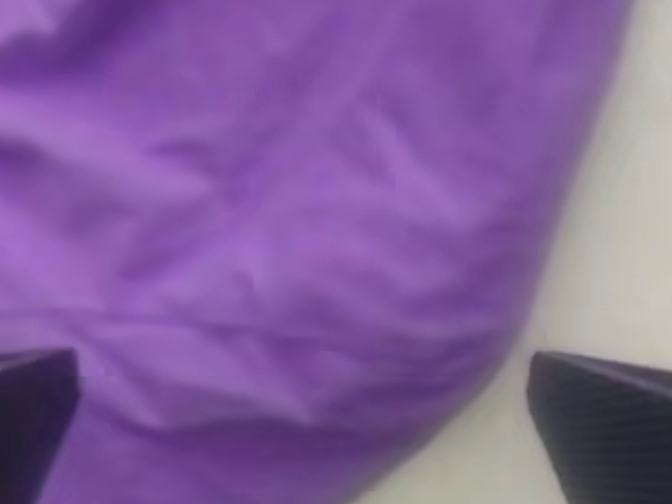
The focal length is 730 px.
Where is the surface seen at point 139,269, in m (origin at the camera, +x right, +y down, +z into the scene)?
(-0.056, 0.005, 0.206)

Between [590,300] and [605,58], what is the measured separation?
56 millimetres

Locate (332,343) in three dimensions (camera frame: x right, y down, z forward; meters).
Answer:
(-0.001, 0.023, 0.180)

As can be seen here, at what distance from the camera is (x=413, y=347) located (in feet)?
0.571

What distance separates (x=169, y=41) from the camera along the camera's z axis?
181mm

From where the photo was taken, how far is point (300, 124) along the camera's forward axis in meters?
0.176

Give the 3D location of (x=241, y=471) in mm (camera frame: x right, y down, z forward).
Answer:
(-28, 66, 210)

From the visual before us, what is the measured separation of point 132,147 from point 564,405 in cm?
13.9

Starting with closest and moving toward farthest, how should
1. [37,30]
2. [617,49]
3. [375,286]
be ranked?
[617,49], [375,286], [37,30]

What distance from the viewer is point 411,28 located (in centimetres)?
15.9

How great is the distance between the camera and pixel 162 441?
21.4 centimetres

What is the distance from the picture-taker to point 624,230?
15.7 cm

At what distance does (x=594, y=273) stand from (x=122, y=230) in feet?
0.421

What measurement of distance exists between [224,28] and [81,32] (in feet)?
0.153

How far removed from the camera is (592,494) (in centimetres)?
9.3

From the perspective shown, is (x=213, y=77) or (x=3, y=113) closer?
(x=213, y=77)

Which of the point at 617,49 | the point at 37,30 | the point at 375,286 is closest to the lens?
the point at 617,49

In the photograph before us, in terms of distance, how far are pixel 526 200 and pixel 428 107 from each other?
3.0 centimetres

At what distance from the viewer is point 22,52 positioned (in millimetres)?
199

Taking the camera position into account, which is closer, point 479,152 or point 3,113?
point 479,152

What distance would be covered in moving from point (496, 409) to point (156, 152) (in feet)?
0.369

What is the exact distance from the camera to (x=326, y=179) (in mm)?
176
